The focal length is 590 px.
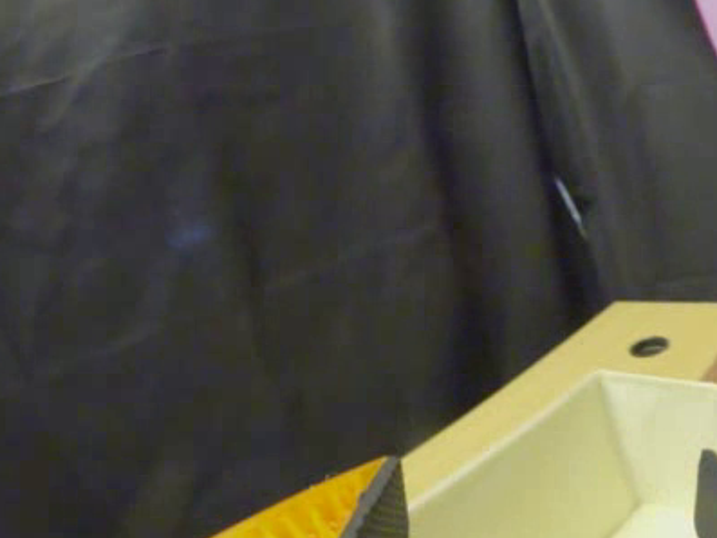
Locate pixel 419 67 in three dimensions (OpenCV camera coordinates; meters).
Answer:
(0.092, -0.407, 0.998)

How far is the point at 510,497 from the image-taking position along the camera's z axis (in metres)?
0.34

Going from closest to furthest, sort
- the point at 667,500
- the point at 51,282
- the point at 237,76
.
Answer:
the point at 667,500, the point at 51,282, the point at 237,76

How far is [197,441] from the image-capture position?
2.613ft

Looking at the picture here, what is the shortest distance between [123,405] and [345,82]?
661mm

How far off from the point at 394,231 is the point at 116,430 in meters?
0.56

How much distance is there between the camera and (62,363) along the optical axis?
0.74 m

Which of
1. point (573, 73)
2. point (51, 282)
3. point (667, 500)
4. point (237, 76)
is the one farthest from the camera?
point (573, 73)

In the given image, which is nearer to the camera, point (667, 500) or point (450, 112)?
point (667, 500)

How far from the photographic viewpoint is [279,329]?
2.850ft

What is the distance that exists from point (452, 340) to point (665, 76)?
26.06 inches

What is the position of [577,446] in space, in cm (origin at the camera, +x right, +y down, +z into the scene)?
(14.0, 14.1, 36.6)

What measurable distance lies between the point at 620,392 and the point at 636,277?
0.79 metres

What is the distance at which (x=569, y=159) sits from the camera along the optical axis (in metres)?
1.10

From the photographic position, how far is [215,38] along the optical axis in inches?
33.42

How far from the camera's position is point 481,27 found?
1.02 metres

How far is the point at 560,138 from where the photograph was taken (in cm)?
109.7

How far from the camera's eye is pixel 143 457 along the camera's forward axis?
762mm

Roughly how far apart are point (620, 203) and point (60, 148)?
0.97 m

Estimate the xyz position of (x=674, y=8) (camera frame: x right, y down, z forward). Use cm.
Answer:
(52.8, -54.2, 84.7)

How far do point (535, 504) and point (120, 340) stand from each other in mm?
616

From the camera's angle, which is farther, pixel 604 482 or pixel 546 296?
pixel 546 296

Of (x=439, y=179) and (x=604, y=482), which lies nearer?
(x=604, y=482)
